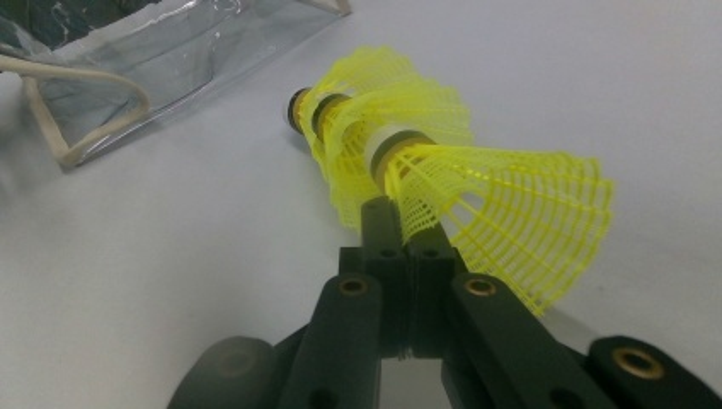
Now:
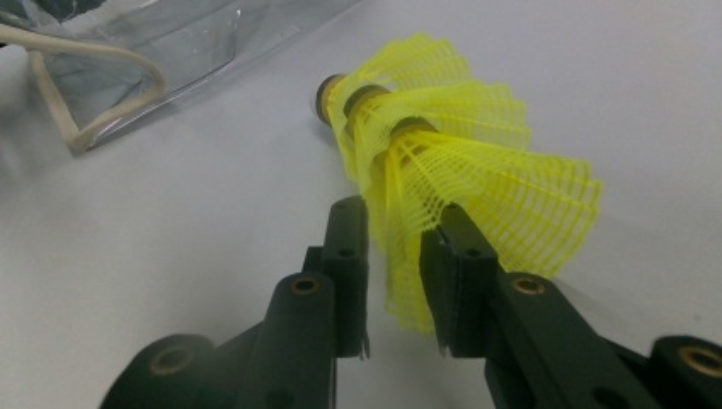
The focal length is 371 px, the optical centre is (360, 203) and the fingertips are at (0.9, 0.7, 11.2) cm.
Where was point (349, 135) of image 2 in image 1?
[322, 143]
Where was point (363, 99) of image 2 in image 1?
[327, 109]
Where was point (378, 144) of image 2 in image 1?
[336, 147]
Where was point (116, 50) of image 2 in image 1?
[104, 74]
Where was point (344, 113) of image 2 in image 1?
[313, 123]
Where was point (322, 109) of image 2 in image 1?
[295, 121]
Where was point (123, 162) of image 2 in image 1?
[110, 176]
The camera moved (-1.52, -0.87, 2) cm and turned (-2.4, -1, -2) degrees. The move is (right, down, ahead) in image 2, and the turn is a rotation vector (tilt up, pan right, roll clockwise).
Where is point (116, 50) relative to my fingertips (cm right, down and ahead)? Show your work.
Match in image 1: (104, 74)
Lens distortion: small
Without the rotation = (104, 74) rotated by (2.4, 1, 2) degrees = (114, 49)
Shift in x = 114 - 116 = -2 px, too small to triangulate
Depth ≈ 20.0 cm
Right of the camera ≈ -13.3 cm
Down from the camera ≈ -8.4 cm
Offset = (right, down, depth) - fingertips = (-13.3, -8.4, 20.0) - (0.9, 0.7, 11.2) = (-14.2, -9.1, 8.8) cm
Between the fingers? no
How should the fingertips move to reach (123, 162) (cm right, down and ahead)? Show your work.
Match in image 1: (110, 176)
Lens distortion: small
Without the rotation = (110, 176) rotated by (2.4, 1, 2) degrees = (120, 152)
Shift in y = 152 - 162 = -10 px
Pixels from centre = 152 - 203 = -51 px
Depth = (focal length · move down - pixels from centre · move ahead) / shift = (371 · (-0.87) - (-51) · 2) / (-10) = (-322.77 - (-102)) / (-10) = -220.77 / (-10) = 22.1 cm
Right of the camera ≈ -14.3 cm
Down from the camera ≈ -2.5 cm
Offset = (right, down, depth) - fingertips = (-14.3, -2.5, 22.1) - (0.9, 0.7, 11.2) = (-15.2, -3.2, 10.9) cm
Between the fingers? no
